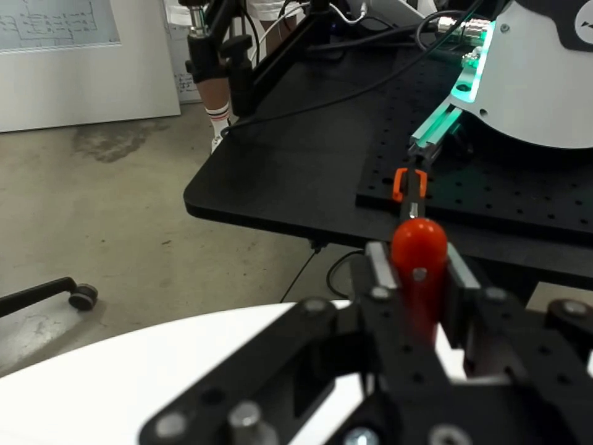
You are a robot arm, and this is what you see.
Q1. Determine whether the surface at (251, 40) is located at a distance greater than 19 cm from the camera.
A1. yes

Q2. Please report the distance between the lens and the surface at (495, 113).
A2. 42 cm

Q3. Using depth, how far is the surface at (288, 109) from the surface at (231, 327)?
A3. 30 cm

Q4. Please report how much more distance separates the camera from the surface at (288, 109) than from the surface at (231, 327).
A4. 22 cm

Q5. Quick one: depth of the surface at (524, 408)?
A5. 9 cm

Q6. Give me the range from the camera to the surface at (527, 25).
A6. 37 cm

